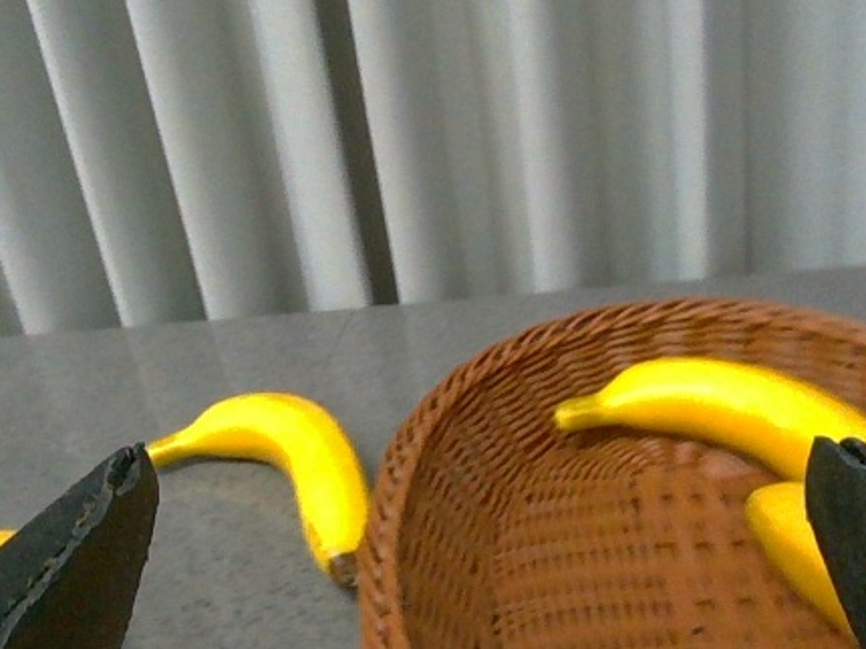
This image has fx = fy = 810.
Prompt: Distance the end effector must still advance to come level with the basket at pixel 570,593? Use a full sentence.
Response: The forward distance from the fingertips along the gripper's pointing direction to the basket at pixel 570,593 is 142 mm.

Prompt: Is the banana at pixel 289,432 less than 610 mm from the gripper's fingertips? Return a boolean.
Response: True

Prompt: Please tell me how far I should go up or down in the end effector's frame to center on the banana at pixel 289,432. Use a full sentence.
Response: In the gripper frame, the vertical correction needed to align with the banana at pixel 289,432 is 213 mm down.

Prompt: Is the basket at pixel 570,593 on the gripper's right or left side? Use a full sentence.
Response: The side of the gripper that the basket at pixel 570,593 is on is the right.

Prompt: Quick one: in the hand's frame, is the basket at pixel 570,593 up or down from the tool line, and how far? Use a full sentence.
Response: In the gripper frame, the vertical correction needed to align with the basket at pixel 570,593 is 202 mm down.

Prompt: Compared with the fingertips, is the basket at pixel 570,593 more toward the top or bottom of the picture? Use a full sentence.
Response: The basket at pixel 570,593 is closer to the bottom edge than the fingertips.

